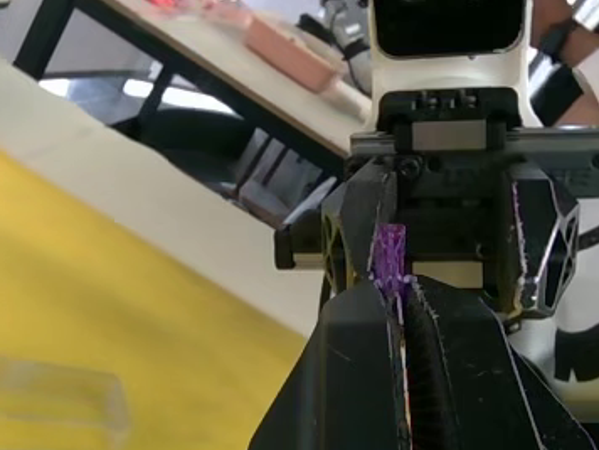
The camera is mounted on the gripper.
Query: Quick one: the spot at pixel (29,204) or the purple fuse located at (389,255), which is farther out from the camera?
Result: The spot at pixel (29,204).
